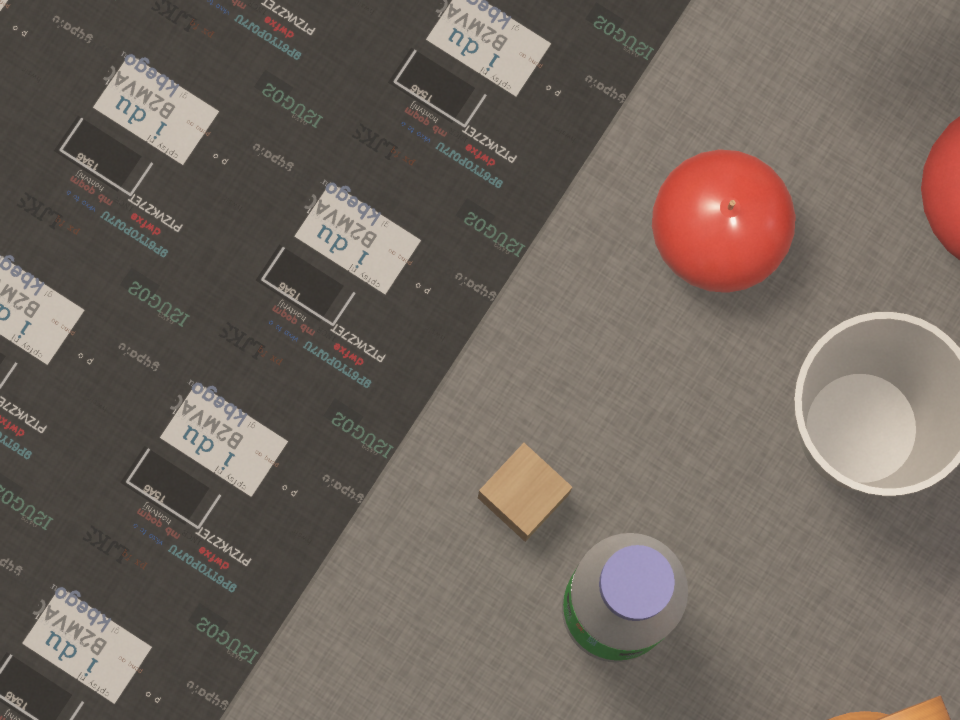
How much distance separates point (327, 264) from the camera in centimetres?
218.5

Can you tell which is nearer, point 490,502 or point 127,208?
point 490,502

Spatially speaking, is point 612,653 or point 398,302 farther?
point 398,302

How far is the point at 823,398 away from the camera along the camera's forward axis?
4.719 ft

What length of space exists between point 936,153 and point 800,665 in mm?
237

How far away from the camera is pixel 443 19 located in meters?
2.21

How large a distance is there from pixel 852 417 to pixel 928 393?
0.135ft

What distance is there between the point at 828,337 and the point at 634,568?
0.15 metres

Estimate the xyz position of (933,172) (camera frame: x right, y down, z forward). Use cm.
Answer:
(20.1, -8.3, 140.9)

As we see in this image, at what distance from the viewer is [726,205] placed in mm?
1395

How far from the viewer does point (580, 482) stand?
143.4cm

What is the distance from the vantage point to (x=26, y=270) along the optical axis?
7.149 feet

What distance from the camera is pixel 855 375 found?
144.0 cm

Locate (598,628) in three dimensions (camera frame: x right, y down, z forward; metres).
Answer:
(0.049, 0.112, 1.323)

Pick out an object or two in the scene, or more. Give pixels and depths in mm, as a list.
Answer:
- cube [524,492]: 1403 mm

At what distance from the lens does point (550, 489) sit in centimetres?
140.3

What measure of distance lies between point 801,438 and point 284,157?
881 mm

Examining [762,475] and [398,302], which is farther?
[398,302]
